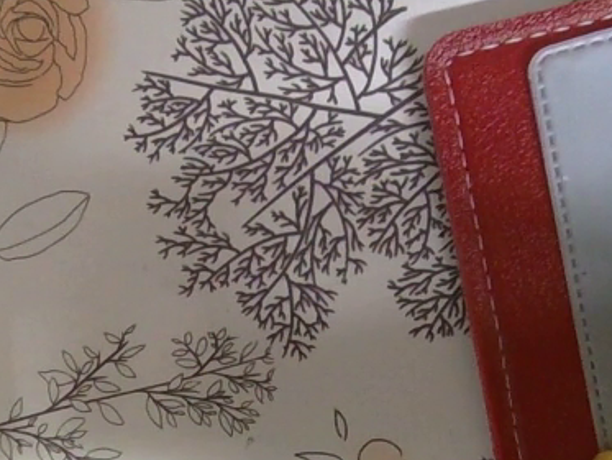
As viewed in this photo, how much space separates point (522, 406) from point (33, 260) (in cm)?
8.1

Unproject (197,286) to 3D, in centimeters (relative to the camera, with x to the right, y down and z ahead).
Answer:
(-1.8, 0.9, 10.2)

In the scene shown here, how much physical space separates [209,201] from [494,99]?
4.5 centimetres

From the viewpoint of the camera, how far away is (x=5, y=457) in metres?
0.110

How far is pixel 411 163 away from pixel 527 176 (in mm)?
16

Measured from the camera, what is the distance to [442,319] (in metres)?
0.098

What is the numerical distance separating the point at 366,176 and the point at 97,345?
0.173 ft

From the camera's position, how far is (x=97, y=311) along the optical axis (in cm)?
10.5

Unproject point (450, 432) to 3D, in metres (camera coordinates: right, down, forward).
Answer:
(0.022, 0.031, 0.099)

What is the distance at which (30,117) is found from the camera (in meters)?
0.104

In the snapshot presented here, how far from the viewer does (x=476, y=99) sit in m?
0.089

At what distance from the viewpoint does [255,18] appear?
0.320ft

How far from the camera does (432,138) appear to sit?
96 mm

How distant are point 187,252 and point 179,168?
1.3 cm

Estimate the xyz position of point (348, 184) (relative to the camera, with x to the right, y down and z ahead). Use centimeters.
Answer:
(0.6, -0.7, 9.8)

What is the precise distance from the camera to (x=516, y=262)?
91 millimetres

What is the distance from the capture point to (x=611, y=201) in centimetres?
8.8
